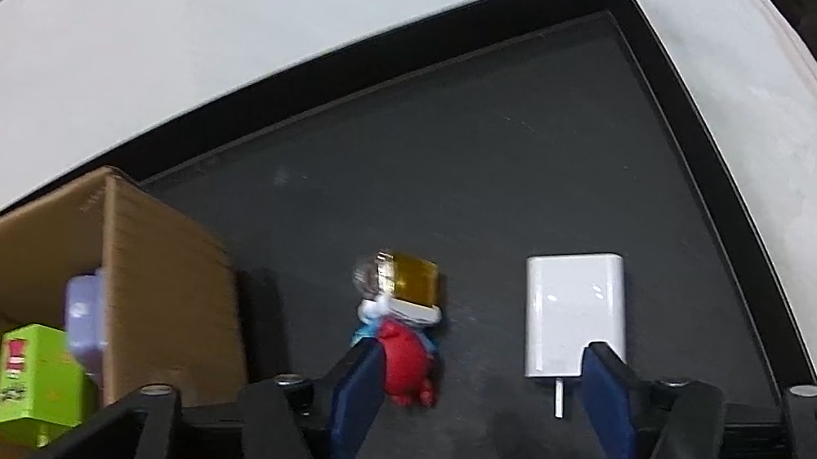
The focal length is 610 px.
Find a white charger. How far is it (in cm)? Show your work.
Position in the image: (575, 292)
Edges: (526, 337), (624, 334)
Apparent size = √((624 − 526)² + (337 − 334)²) = 98 px
Actual size ≈ 3.4 cm
Depth = focal length × actual size ÷ apparent size = 610 × 3.4 ÷ 98 = 21.2 cm
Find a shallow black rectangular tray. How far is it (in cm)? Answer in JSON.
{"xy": [502, 130], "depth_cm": 26.3}
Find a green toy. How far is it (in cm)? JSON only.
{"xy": [44, 391], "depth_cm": 19.9}
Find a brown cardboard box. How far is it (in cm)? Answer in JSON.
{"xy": [171, 300], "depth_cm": 18.8}
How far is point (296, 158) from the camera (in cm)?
27.9
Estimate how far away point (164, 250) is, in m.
0.195
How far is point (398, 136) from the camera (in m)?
0.272
